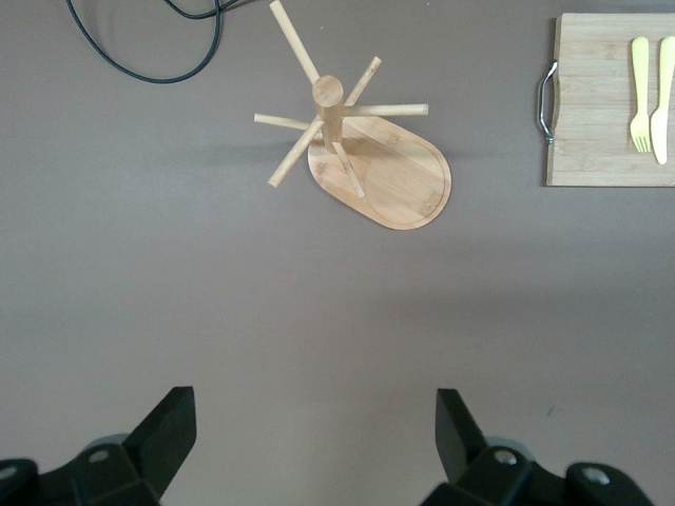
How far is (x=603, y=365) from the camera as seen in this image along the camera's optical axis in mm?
643

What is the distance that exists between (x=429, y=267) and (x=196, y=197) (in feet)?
1.198

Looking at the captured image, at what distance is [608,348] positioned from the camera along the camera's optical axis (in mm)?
640

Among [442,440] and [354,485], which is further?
[354,485]

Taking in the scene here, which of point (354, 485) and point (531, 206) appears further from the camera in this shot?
point (354, 485)

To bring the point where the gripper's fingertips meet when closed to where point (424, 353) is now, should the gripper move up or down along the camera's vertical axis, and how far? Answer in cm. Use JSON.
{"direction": "down", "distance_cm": 8.8}

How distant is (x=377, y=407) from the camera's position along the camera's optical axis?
2.127 ft

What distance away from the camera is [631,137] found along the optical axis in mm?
585

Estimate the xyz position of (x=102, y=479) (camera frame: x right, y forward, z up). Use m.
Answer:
(-0.058, 0.098, -0.054)

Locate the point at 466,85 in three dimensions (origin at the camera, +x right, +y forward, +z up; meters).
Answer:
(0.183, 0.592, 0.250)

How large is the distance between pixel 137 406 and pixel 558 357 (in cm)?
67.1

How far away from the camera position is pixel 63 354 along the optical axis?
2.079ft

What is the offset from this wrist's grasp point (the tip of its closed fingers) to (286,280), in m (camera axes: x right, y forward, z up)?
(-0.073, 0.459, 0.027)

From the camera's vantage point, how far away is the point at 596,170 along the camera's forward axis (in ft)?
1.942

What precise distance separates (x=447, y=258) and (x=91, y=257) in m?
0.541

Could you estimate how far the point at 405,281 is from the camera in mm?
625

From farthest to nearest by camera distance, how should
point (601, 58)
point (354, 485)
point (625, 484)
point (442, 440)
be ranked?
point (354, 485)
point (601, 58)
point (442, 440)
point (625, 484)

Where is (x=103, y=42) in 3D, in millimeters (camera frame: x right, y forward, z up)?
(-340, 581, 308)

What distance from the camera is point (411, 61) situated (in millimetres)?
587

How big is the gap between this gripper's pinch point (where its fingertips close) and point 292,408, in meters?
0.519

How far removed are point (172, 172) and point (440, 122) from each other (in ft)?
1.317

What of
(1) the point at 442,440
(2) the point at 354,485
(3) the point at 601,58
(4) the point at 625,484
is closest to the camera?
(4) the point at 625,484

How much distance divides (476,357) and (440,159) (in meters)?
0.311

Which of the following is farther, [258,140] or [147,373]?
[147,373]

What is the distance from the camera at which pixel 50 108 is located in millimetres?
590

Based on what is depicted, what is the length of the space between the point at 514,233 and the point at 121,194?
23.32 inches

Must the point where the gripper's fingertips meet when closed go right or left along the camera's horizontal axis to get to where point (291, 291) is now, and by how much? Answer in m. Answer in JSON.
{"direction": "left", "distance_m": 0.065}
